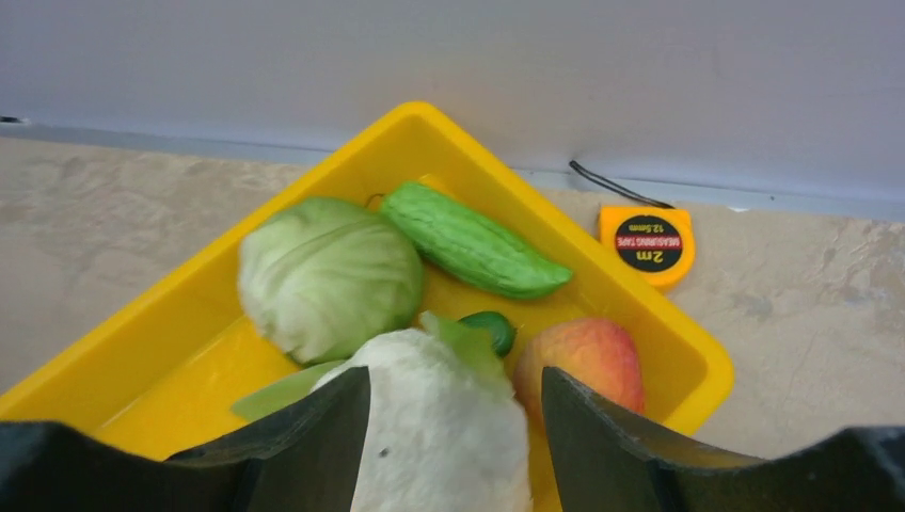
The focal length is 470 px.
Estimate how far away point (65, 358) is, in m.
0.253
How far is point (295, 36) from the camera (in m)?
0.288
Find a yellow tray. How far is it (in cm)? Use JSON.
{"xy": [145, 383], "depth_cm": 29.1}
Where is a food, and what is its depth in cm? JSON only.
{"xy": [476, 250], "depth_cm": 27.1}
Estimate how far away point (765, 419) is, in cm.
25.0
